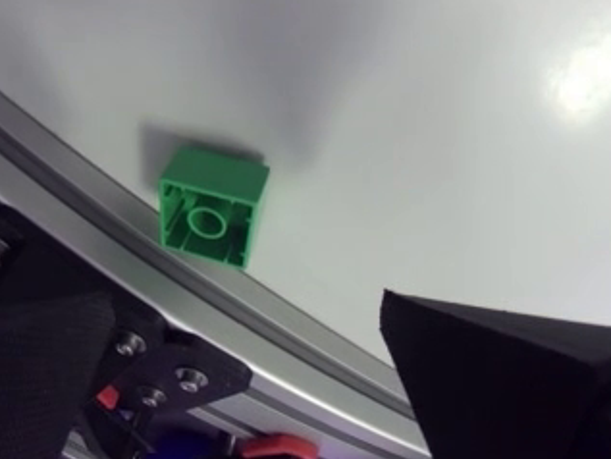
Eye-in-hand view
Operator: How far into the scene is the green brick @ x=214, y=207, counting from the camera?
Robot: Roughly 13.7 centimeters.
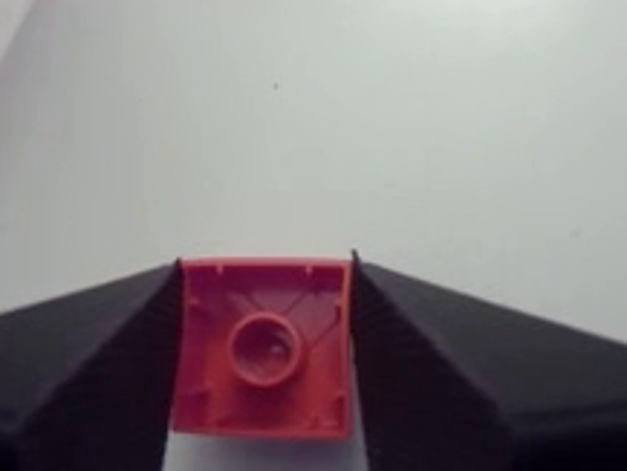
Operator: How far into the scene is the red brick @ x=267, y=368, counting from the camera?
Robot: Roughly 11.4 centimeters.
